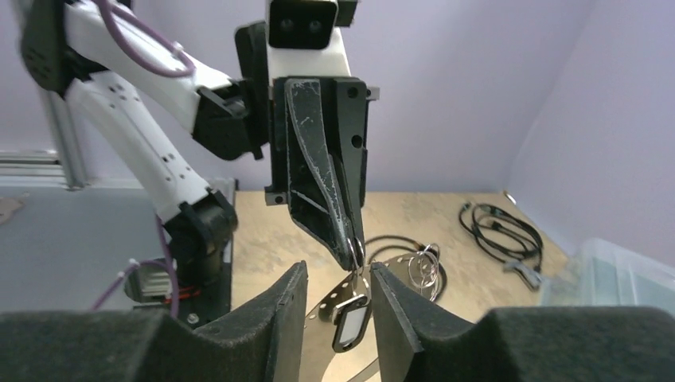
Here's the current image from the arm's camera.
> What's the fingertip-to-target distance if the target is the white label located at (350, 322)? Measure in inches. Leave out the unit.
2.6
